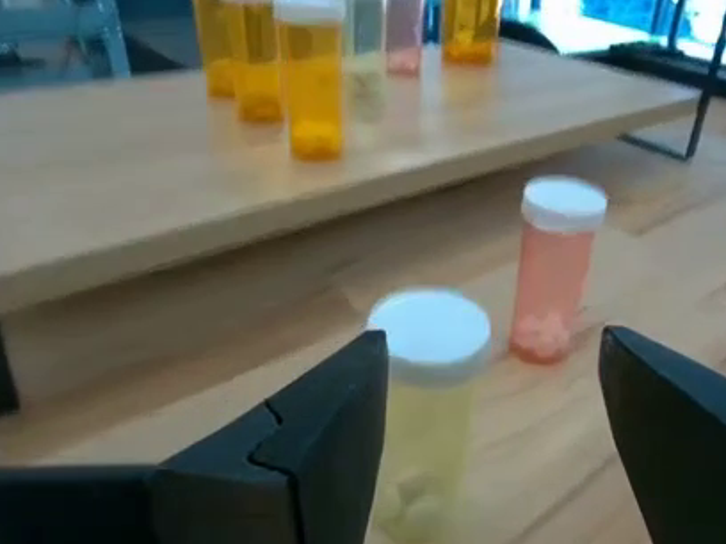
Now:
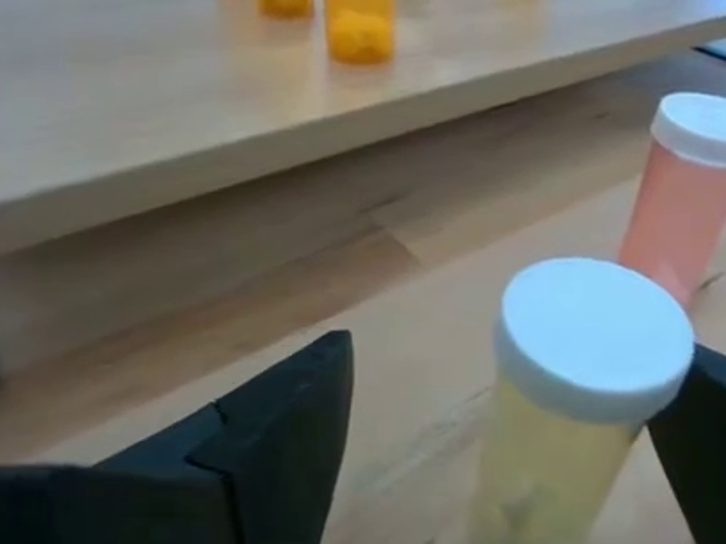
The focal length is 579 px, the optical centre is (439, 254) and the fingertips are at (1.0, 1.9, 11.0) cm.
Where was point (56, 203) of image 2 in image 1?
[75, 265]
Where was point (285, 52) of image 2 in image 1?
[259, 150]
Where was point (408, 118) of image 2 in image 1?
[359, 198]
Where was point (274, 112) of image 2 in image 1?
[248, 197]
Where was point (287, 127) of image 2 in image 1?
[258, 207]
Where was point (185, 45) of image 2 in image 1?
[180, 146]
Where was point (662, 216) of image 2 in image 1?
[538, 272]
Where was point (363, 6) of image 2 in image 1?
[318, 115]
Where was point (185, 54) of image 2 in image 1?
[179, 153]
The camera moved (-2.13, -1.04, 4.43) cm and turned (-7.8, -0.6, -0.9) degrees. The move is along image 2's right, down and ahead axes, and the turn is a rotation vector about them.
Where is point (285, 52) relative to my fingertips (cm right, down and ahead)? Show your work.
In image 1: (259, 150)
Lens distortion: small
With the camera's turn undone = (259, 150) rotated by (7.8, 0.6, 0.9) degrees = (262, 64)
Shift in x = 262 - 285 = -23 px
Pixels from centre = 262 - 439 = -177 px
Depth = (focal length * move right - pixels from centre * move ahead) / shift = (579 * (-2.13) - (-177) * 4.43) / (-23) = (-1233.27 - (-784.11)) / (-23) = -449.16 / (-23) = 19.5 cm
Right of the camera = (x - centre x) * depth / focal length = (285 - 439) * 19.5 / 579 = -5.2 cm
Down from the camera = (y - centre y) * depth / focal length = (52 - 254) * 19.5 / 579 = -6.8 cm
Offset = (right, down, depth) - fingertips = (-5.2, -6.8, 19.5) - (1.0, 1.9, 11.0) = (-6.2, -8.7, 8.5) cm
Would closing now pinch that exact spot? no
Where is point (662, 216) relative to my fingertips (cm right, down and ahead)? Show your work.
In image 1: (538, 272)
Lens distortion: small
With the camera's turn undone = (538, 272) rotated by (7.8, 0.6, 0.9) degrees = (545, 195)
Shift in x = 545 - 662 = -117 px
Pixels from centre = 545 - 439 = 106 px
Depth = (focal length * move right - pixels from centre * move ahead) / shift = (579 * (-2.13) - 106 * 4.43) / (-117) = (-1233.27 - 469.58) / (-117) = -1702.85 / (-117) = 14.6 cm
Right of the camera = (x - centre x) * depth / focal length = (662 - 439) * 14.6 / 579 = 5.6 cm
Down from the camera = (y - centre y) * depth / focal length = (216 - 254) * 14.6 / 579 = -1.0 cm
Offset = (right, down, depth) - fingertips = (5.6, -1.0, 14.6) - (1.0, 1.9, 11.0) = (4.6, -2.9, 3.6) cm
Would closing now pinch that exact spot? no
